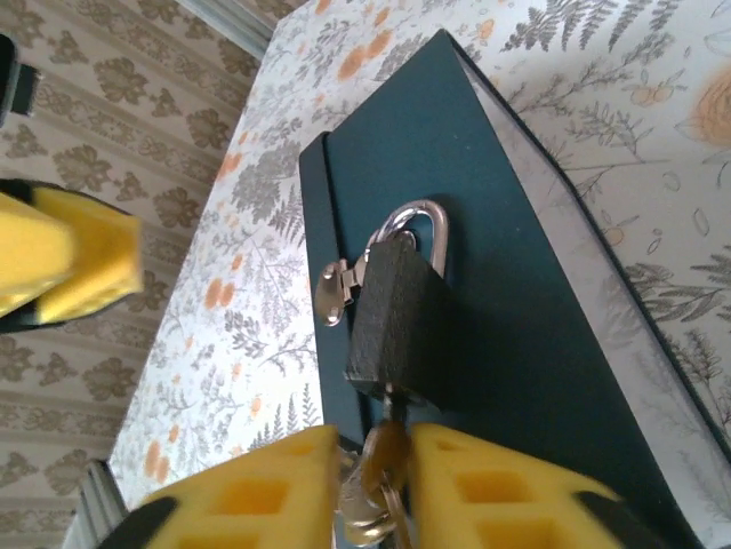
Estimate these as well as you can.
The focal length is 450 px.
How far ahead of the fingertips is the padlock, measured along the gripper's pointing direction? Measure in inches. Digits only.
0.2
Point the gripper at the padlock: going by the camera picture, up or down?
up
